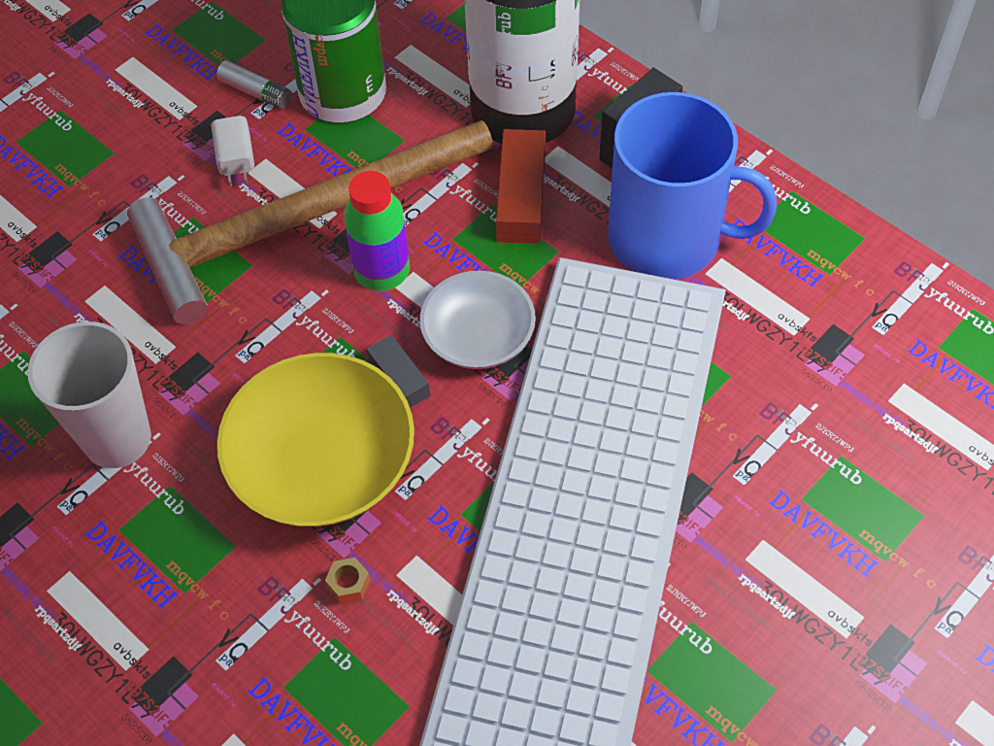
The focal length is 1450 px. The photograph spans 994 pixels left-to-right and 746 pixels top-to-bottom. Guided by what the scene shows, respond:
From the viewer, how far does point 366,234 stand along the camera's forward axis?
1.062 metres

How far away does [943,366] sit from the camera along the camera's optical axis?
3.533 feet

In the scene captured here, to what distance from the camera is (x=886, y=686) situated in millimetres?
951

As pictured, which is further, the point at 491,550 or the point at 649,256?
the point at 649,256

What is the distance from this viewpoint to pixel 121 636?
98.0 cm

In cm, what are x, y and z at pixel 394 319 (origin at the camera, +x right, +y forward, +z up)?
(-7.8, 110.9, 4.1)

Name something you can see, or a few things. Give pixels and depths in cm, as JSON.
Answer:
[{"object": "bottle", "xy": [376, 232], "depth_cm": 106.1}, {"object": "bowl", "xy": [478, 320], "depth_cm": 110.2}]

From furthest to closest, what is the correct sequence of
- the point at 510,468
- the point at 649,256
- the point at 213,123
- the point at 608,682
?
the point at 213,123 → the point at 649,256 → the point at 510,468 → the point at 608,682

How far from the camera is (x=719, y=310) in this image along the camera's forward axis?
109.1cm

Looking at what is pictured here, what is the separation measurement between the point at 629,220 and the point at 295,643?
0.390 m

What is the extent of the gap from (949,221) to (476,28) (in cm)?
126.2

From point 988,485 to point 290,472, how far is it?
495mm

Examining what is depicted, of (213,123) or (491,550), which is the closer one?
(491,550)

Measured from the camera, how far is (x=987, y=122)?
2258 mm

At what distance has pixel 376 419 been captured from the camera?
1.052 metres

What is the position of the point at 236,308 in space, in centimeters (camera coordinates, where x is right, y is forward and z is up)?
(-20.0, 111.7, 5.0)

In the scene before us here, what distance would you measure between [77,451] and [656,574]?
427 mm

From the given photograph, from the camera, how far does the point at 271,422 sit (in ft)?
3.459
